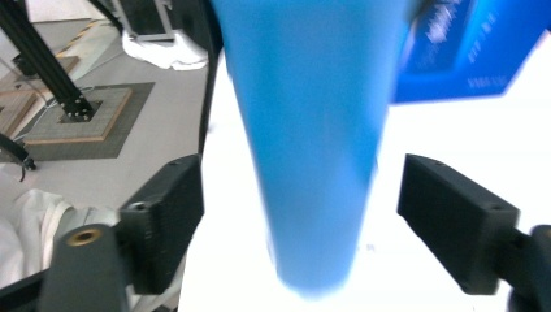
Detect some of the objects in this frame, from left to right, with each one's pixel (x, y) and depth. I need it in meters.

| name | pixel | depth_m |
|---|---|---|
| black metal stand | [20, 61] | 1.568 |
| white cloth | [29, 217] | 0.362 |
| black metal stand | [76, 107] | 1.315 |
| blue box | [452, 48] | 0.309 |
| black metal stand | [469, 229] | 0.086 |

